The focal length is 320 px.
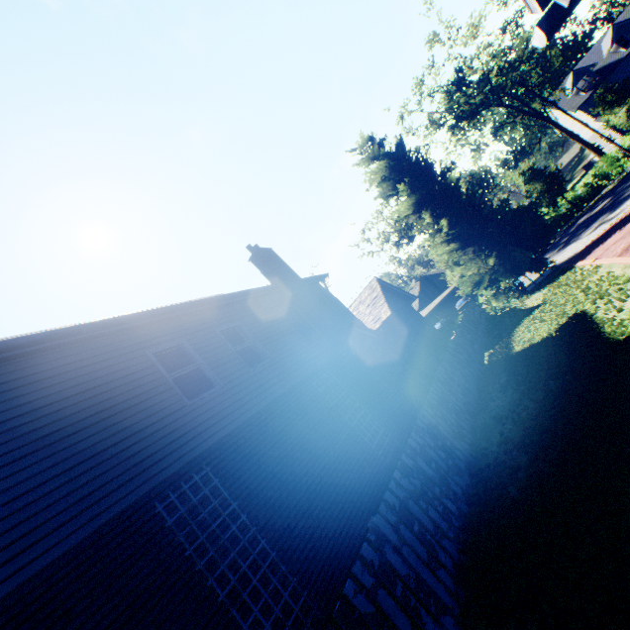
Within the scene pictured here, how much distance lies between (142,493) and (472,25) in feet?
130

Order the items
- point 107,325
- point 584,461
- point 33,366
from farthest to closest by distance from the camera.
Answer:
point 107,325 > point 33,366 > point 584,461

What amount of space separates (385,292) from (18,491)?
1779 cm

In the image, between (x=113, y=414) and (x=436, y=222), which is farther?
(x=436, y=222)

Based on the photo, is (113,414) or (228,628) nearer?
(228,628)

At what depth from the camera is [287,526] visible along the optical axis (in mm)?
6043

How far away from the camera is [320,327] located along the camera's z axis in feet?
38.6

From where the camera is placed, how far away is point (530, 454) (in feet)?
14.7

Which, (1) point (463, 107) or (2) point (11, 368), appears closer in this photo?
(2) point (11, 368)

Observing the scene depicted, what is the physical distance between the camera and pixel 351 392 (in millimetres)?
10200

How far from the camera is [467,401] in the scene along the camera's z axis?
7.20 meters

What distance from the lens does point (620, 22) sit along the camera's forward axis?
36.2 meters

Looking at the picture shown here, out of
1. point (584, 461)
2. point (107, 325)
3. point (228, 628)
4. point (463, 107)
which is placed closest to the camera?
point (584, 461)

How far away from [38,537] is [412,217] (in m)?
21.7

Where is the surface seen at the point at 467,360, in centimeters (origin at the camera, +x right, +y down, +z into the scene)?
(449, 133, 934)

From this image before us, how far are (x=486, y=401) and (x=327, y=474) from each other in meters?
3.98

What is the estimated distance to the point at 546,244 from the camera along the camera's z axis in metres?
17.6

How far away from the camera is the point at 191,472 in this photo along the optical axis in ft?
19.0

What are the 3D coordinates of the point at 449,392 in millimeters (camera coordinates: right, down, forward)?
(3002, 1735, 7077)

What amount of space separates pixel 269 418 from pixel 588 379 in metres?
6.14

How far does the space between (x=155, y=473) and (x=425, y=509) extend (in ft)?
14.4

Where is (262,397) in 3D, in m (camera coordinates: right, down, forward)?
(-1.33, 2.08, 7.98)

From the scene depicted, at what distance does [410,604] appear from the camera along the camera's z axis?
10.0ft
